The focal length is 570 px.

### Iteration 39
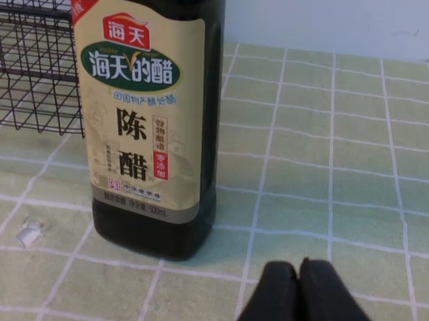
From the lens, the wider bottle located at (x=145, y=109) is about 11.1 inches away.

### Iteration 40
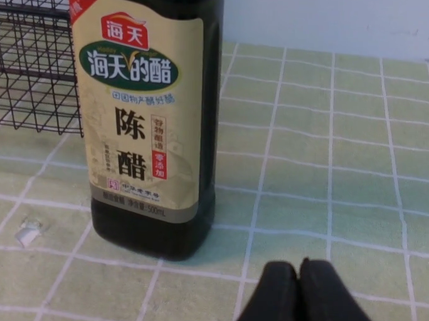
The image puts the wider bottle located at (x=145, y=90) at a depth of 10.9 inches.

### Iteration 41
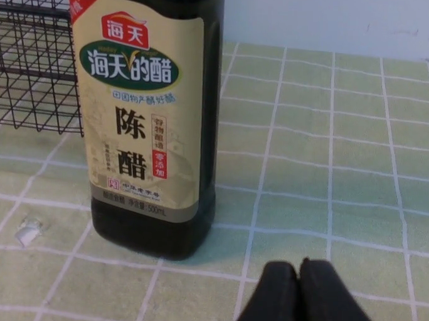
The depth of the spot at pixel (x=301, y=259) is 13.7 inches.
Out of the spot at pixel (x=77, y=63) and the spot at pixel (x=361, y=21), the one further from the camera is the spot at pixel (x=361, y=21).
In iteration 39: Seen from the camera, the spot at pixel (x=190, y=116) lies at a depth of 11.2 inches.
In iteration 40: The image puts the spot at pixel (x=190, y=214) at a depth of 12.7 inches.
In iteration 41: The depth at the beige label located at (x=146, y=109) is 11.1 inches.
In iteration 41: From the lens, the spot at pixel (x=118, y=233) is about 13.6 inches away.
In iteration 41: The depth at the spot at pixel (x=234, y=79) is 20.7 inches.
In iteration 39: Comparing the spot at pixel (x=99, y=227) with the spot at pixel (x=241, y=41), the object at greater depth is the spot at pixel (x=241, y=41).
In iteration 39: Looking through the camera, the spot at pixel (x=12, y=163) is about 16.2 inches away.
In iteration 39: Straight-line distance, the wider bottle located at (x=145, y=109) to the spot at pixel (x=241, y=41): 13.2 inches.
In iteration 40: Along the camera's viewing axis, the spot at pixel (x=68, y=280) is 13.0 inches out.
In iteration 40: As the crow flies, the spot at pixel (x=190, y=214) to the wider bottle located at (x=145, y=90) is 3.2 inches.
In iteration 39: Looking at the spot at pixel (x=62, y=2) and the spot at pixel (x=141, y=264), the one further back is the spot at pixel (x=62, y=2).
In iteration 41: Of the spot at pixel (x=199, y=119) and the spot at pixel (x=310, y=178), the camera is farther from the spot at pixel (x=310, y=178).
